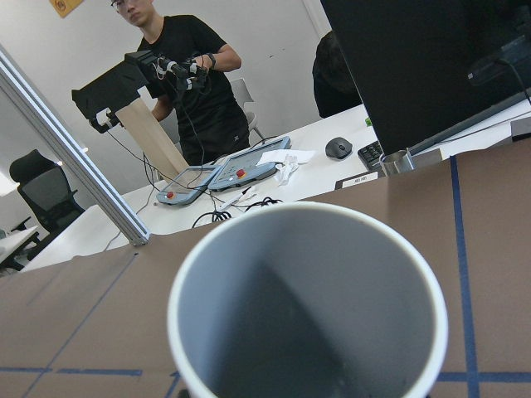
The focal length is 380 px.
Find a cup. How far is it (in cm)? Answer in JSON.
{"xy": [303, 298], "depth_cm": 15.9}
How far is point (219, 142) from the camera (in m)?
1.923
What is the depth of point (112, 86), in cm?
155.0
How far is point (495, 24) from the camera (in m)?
0.608
